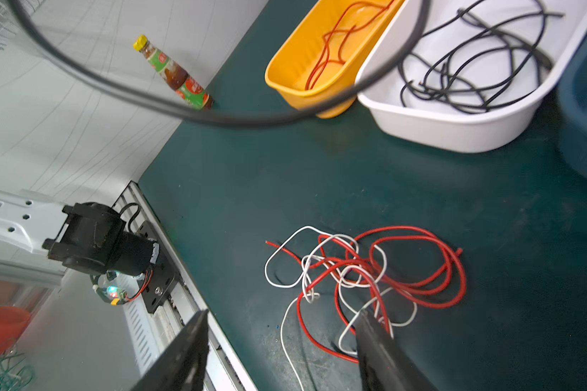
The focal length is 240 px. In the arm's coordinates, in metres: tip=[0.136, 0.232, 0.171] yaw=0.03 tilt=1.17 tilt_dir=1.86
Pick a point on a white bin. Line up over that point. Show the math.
White bin: pixel (427, 122)
Spot straight below the gripper: (379, 349)
Gap right in the image ~ 0.095 m
Gap up in the image ~ 0.156 m
Image right, in the arm's axes = (cos(yaw), sin(yaw)) = (cos(0.03), sin(0.03)) = (1.000, 0.030)
Image up, in the arm's axes = (-sin(yaw), cos(yaw)) = (-0.030, 1.000)
Move = gap right * image right + gap up * image up = 0.095 * (1.000, 0.030) + 0.156 * (-0.030, 1.000) = (0.090, 0.159) m
Target = tip + move = (0.136, 0.232) + (0.090, 0.159) = (0.226, 0.391) m
Length of the move = sqrt(0.090**2 + 0.159**2) = 0.183 m
Lined up before the move (within 0.02 m)? 0.183 >= 0.02, so no
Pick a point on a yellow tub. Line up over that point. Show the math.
Yellow tub: pixel (294, 60)
Spot straight below the gripper: (379, 349)
Gap right in the image ~ -0.035 m
Gap up in the image ~ 0.405 m
Image right, in the arm's axes = (cos(yaw), sin(yaw)) = (cos(0.03), sin(0.03)) = (1.000, 0.030)
Image up, in the arm's axes = (-sin(yaw), cos(yaw)) = (-0.030, 1.000)
Move = gap right * image right + gap up * image up = -0.035 * (1.000, 0.030) + 0.405 * (-0.030, 1.000) = (-0.047, 0.404) m
Target = tip + move = (0.136, 0.232) + (-0.047, 0.404) = (0.089, 0.636) m
Length of the move = sqrt((-0.047)**2 + 0.404**2) = 0.407 m
Lined up before the move (within 0.02 m)? 0.407 >= 0.02, so no
